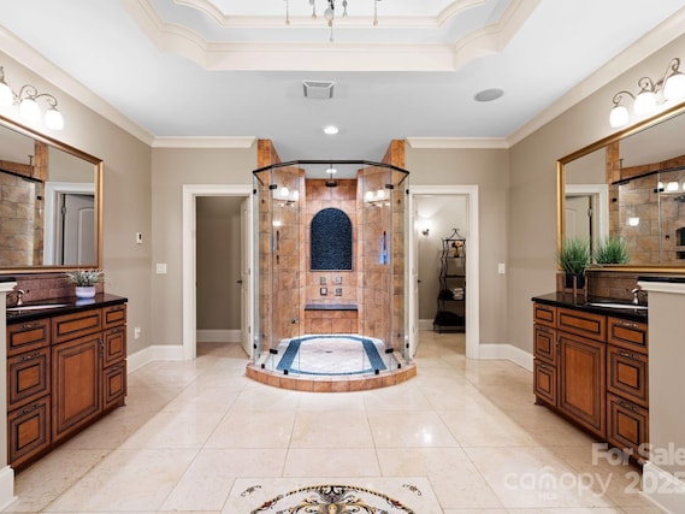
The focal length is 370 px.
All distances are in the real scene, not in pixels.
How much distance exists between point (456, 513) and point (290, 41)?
323 centimetres

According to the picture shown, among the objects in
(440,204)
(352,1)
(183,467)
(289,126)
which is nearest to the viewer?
(183,467)

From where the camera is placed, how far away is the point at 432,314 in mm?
6595

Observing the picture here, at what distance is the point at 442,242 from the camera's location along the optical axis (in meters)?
6.59

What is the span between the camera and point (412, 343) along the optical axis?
4.46 m

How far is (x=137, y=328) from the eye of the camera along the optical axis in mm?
4118

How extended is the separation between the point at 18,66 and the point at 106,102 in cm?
91

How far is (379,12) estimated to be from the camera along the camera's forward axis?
2.69 metres

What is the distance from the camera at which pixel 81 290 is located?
2.94 metres

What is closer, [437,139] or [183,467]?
[183,467]

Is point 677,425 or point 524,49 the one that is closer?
point 677,425

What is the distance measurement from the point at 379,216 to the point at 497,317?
1927 mm

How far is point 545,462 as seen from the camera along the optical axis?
224cm

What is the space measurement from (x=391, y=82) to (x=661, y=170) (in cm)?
203

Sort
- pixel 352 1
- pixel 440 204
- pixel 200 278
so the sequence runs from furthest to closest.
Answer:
pixel 440 204, pixel 200 278, pixel 352 1

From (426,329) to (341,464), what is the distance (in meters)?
4.55

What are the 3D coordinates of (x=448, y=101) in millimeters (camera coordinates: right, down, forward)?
(1004, -1475, 3588)

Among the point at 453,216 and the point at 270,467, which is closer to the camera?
the point at 270,467

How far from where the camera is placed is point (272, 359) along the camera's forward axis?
13.2ft

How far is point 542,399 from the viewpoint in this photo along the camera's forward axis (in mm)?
3037

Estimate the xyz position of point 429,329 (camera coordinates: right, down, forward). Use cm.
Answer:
(149, 125, 649)

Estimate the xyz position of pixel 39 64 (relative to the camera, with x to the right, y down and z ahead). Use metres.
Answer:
(-2.27, -1.44, 2.73)

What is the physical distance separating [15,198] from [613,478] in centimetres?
414
